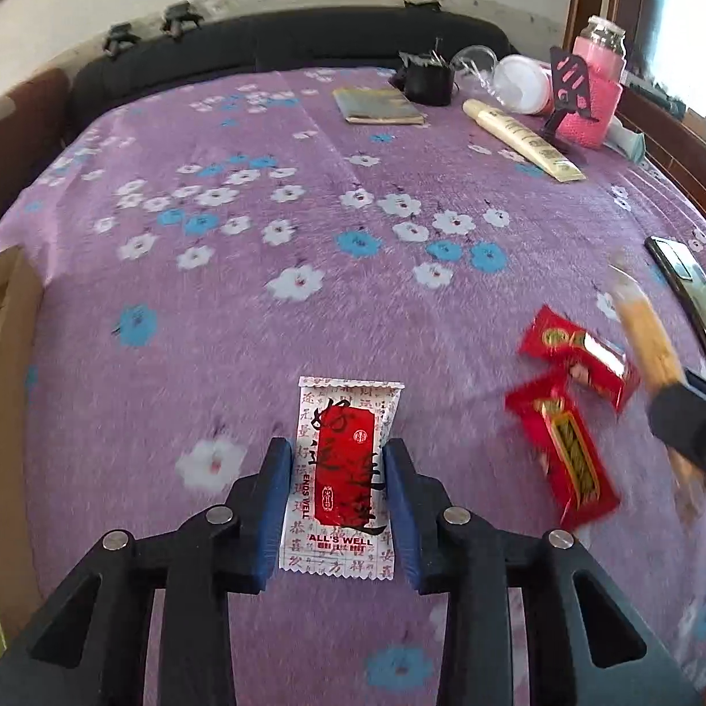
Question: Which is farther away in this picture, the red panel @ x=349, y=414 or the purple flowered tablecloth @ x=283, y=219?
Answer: the purple flowered tablecloth

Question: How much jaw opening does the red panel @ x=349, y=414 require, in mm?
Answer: about 19 millimetres

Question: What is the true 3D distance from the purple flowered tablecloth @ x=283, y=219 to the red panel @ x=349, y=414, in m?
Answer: about 0.131 metres

